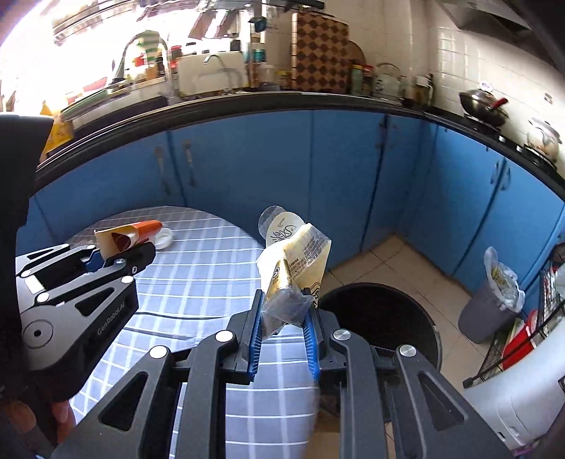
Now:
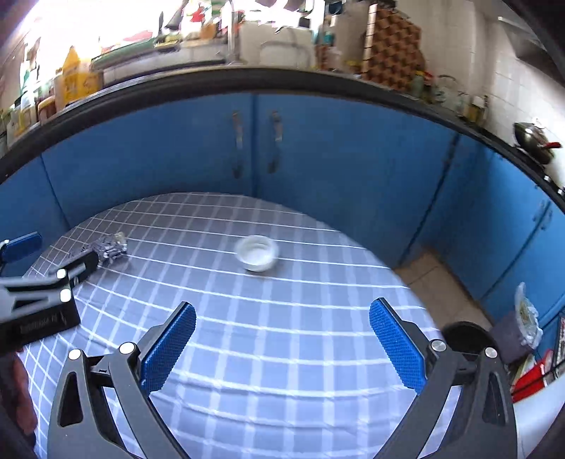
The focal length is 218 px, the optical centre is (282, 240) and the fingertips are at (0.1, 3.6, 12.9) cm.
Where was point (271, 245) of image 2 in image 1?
[171, 234]
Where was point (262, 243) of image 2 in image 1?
[166, 233]
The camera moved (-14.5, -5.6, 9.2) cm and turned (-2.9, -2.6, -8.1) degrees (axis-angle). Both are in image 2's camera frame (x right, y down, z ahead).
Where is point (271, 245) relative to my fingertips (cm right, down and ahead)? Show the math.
Match in image 1: (171, 234)
Lens distortion: too large to triangulate
Depth by eye ≈ 22.0 cm
Right of the camera = (x − centre x) × depth / focal length = (271 − 282) × 22.0 / 218 = -1.1 cm
Down from the camera = (y − centre y) × depth / focal length = (245 − 240) × 22.0 / 218 = 0.5 cm
From the fingertips = (right, down, depth) − fingertips = (-1.1, 0.5, 22.0) − (0.1, 3.6, 12.9) = (-1.2, -3.1, 9.1) cm
Between the fingers? no
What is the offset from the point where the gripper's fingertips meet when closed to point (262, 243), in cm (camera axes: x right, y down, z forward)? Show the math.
Match in image 1: (166, 233)
Lens distortion: too large to triangulate
Depth by eye ≈ 22.4 cm
Right of the camera = (x − centre x) × depth / focal length = (262 − 282) × 22.4 / 218 = -2.1 cm
Down from the camera = (y − centre y) × depth / focal length = (243 − 240) × 22.4 / 218 = 0.3 cm
From the fingertips = (right, down, depth) − fingertips = (-2.1, 0.3, 22.4) − (0.1, 3.6, 12.9) = (-2.2, -3.3, 9.5) cm
Between the fingers? no
